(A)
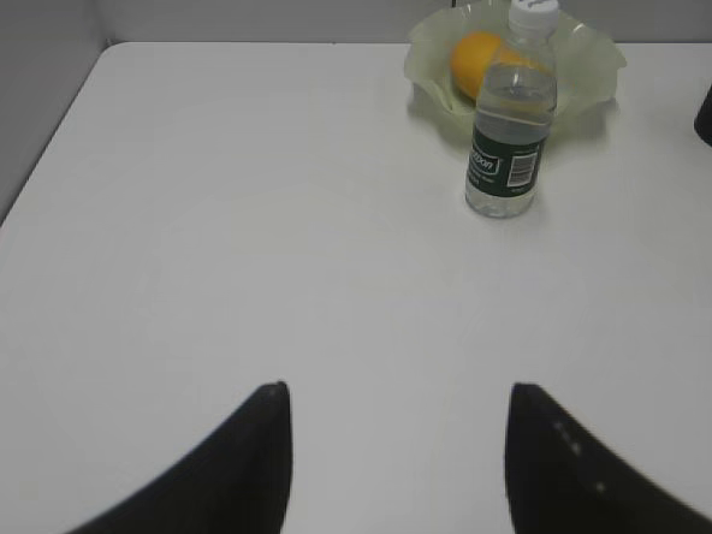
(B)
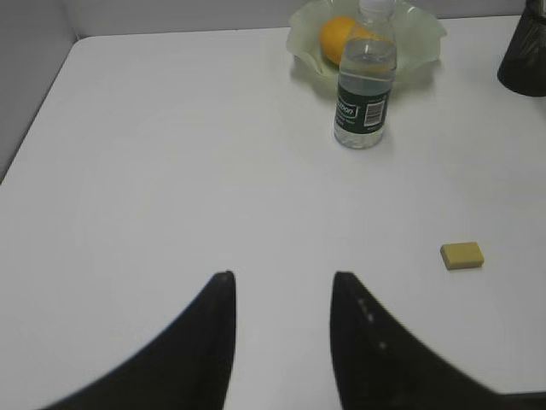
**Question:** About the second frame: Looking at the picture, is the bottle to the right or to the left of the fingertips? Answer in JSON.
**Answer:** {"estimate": "right"}

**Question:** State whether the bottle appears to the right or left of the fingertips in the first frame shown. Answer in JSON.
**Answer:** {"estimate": "right"}

